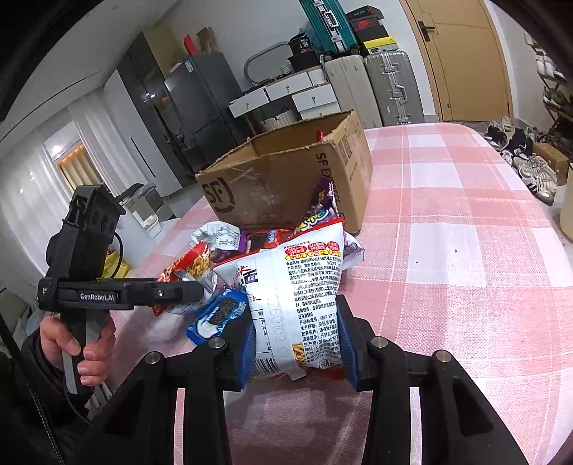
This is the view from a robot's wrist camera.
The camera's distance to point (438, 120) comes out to 1.6 m.
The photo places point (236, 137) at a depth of 2.0 m.
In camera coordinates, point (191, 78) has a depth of 1.5 m.
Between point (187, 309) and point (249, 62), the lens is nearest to point (187, 309).
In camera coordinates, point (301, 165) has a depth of 0.2 m.
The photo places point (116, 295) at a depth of 0.1 m.
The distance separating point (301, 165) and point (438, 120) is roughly 2.3 m.
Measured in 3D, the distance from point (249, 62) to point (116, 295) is 2.5 m.
